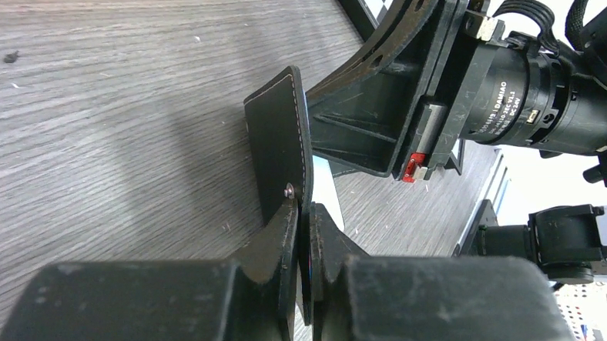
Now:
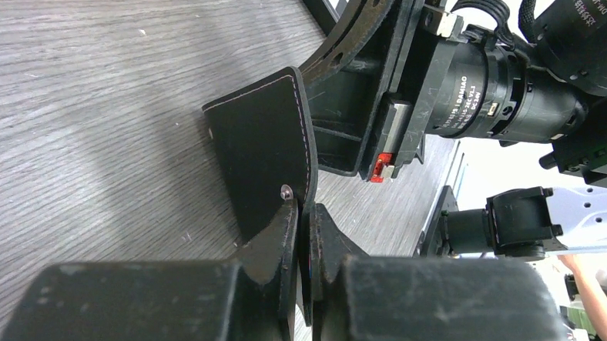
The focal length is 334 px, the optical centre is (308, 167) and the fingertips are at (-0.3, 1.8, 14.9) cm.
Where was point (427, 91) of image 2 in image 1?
[465, 94]
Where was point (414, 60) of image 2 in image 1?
[453, 64]
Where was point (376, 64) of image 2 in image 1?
[415, 67]
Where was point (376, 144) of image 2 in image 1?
[410, 144]
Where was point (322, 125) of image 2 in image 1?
[358, 125]
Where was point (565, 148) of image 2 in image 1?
out of view
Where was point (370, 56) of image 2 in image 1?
[409, 59]
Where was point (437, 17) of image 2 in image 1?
[478, 21]
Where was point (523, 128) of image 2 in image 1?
[565, 137]
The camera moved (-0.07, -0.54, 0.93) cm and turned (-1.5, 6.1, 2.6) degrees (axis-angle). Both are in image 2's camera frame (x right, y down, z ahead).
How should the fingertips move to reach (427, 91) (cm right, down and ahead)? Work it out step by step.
Match in image 1: (465, 94)
Lens distortion: small
Without the rotation = (465, 94) rotated by (1.5, -6.1, -2.6) degrees = (421, 82)
Disparity in y = 82 − 91 = -9 px, too small to triangulate
Depth by eye ≈ 15.7 cm
Right of the camera = (x − centre x) × depth / focal length = (427 − 308) × 15.7 / 334 = 5.6 cm
Down from the camera = (y − centre y) × depth / focal length = (91 − 167) × 15.7 / 334 = -3.6 cm
From the fingertips = (right, down, depth) − fingertips = (5.6, -3.6, 15.7) − (-0.3, 1.8, 14.9) = (5.9, -5.4, 0.8) cm
Would closing now pinch that exact spot? no
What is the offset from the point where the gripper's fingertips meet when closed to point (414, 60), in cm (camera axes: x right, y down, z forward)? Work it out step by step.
Match in image 1: (453, 64)
Lens distortion: small
Without the rotation = (453, 64) rotated by (1.5, -6.1, -2.6) degrees = (409, 53)
Disparity in y = 53 − 60 = -7 px, too small to triangulate
Depth by eye ≈ 15.9 cm
Right of the camera = (x − centre x) × depth / focal length = (414 − 308) × 15.9 / 334 = 5.0 cm
Down from the camera = (y − centre y) × depth / focal length = (60 − 167) × 15.9 / 334 = -5.1 cm
From the fingertips = (right, down, depth) − fingertips = (5.0, -5.1, 15.9) − (-0.3, 1.8, 14.9) = (5.3, -6.9, 1.0) cm
Would closing now pinch that exact spot? no
